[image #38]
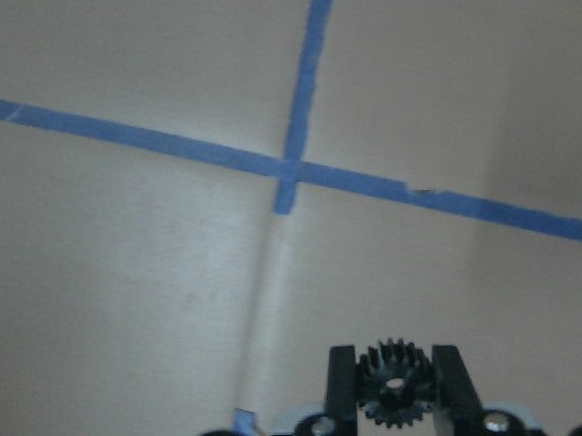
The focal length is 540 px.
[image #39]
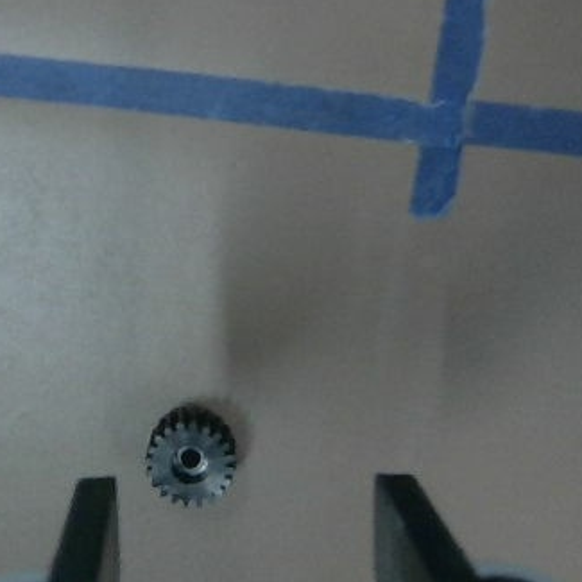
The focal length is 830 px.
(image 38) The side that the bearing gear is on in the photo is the right.
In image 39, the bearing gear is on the left.
